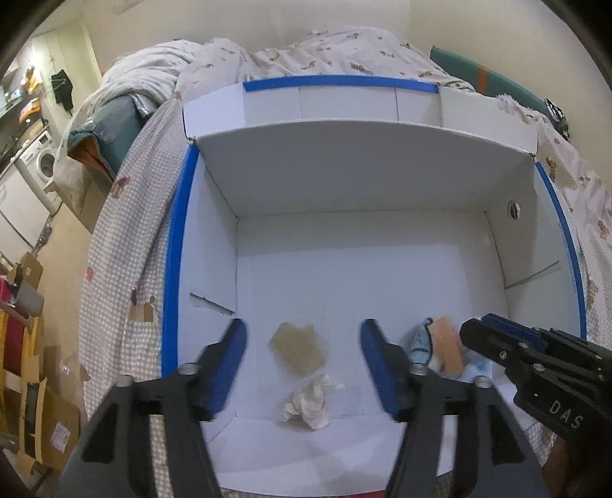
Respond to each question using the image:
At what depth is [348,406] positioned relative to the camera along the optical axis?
0.188 m

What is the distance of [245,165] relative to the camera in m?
0.181

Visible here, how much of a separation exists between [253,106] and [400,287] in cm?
34.0

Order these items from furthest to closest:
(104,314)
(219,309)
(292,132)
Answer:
(104,314)
(219,309)
(292,132)

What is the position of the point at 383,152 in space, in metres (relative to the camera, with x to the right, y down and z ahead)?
(0.065, -0.089, 0.172)

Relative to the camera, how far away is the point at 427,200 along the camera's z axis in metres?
0.235

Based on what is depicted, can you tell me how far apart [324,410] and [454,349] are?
0.121 metres

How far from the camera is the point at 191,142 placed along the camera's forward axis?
0.482 ft

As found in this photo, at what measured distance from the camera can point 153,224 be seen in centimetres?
29.3

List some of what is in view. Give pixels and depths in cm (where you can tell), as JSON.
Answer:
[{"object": "crumpled white cloth", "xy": [310, 400], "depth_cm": 15.9}, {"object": "white cardboard box", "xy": [383, 184], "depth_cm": 21.2}, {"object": "patterned quilt", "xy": [126, 268], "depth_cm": 25.9}, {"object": "tan sponge", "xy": [298, 349], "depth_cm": 20.7}, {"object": "washing machine", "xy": [38, 169]}]

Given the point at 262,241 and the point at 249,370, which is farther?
the point at 262,241

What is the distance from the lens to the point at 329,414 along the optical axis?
7.33 inches

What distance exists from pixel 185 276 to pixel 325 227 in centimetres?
16.2

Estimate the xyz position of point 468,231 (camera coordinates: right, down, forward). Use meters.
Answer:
(0.208, -0.037, 0.243)

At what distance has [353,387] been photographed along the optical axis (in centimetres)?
19.5

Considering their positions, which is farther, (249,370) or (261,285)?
(261,285)

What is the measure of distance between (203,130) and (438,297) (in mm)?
279

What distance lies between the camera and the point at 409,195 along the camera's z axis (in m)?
0.227
